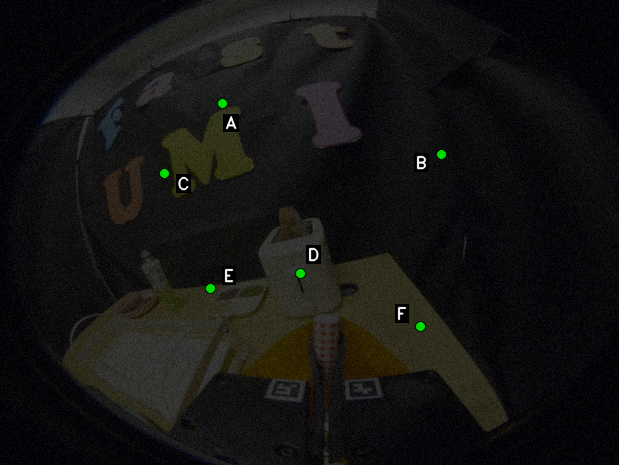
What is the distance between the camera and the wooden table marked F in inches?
10.6 in
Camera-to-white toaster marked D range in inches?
13.7 in
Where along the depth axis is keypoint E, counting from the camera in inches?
25.5 in
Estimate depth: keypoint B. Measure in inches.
24.0 in
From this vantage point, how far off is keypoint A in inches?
22.9 in
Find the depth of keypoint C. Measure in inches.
25.5 in
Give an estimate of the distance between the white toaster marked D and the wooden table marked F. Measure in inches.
8.8 in
